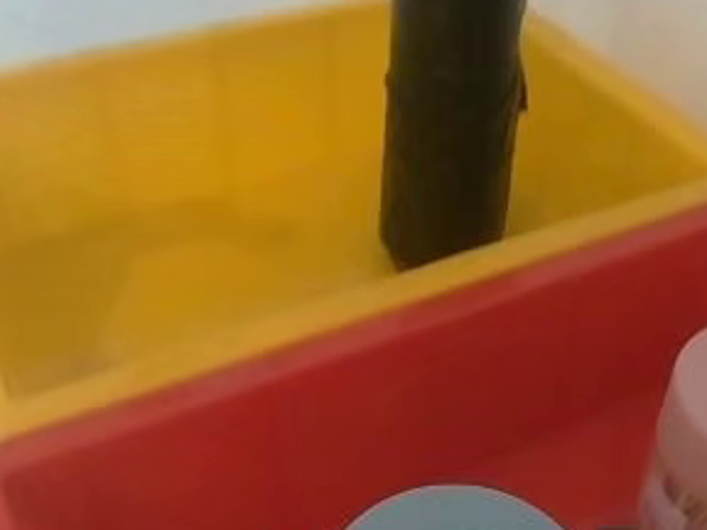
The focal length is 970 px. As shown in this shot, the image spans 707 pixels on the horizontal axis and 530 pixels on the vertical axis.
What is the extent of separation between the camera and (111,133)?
1.233ft

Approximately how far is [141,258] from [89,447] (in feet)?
0.549

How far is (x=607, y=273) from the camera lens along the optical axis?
26.9 cm

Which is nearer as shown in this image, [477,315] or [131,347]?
[477,315]

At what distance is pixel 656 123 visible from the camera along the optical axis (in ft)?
1.042

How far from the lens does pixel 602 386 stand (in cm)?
29.7

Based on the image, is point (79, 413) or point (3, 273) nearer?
point (79, 413)

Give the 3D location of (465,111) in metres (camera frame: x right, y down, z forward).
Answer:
(0.035, -0.047, 0.307)

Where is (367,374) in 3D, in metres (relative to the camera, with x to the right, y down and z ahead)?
(0.004, 0.028, 0.247)

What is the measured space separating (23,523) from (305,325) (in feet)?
0.267

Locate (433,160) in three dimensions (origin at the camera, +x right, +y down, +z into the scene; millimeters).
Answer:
(26, -33, 319)

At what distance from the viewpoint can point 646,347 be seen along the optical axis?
0.968 ft

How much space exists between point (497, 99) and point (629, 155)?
0.054 m

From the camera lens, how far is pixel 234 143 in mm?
398

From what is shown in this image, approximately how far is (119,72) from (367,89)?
0.328ft

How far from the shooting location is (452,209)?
0.329m

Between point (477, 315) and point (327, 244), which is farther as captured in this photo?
point (327, 244)

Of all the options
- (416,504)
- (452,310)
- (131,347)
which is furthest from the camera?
(131,347)

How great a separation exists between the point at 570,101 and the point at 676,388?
0.167m

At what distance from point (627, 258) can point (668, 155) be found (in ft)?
0.194

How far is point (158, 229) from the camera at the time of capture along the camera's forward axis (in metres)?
0.391

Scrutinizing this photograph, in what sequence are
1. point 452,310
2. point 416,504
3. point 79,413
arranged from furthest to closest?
point 452,310 > point 79,413 > point 416,504

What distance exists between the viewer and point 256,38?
0.382 m
